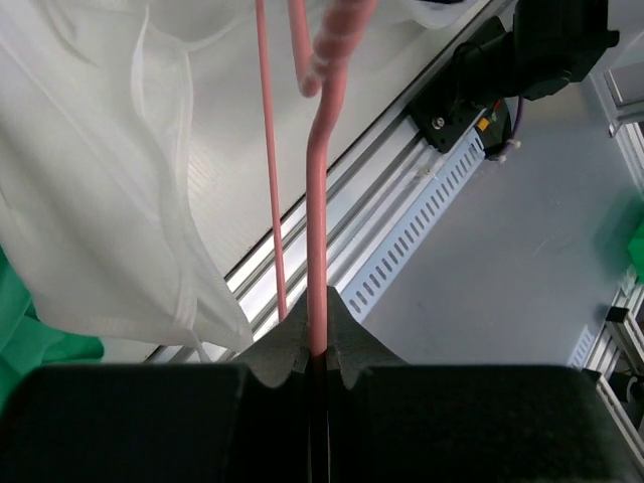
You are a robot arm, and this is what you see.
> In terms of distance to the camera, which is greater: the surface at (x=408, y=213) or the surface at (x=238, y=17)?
surface at (x=408, y=213)
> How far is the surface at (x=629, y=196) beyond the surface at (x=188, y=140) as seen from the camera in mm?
383
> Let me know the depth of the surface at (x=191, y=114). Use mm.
305
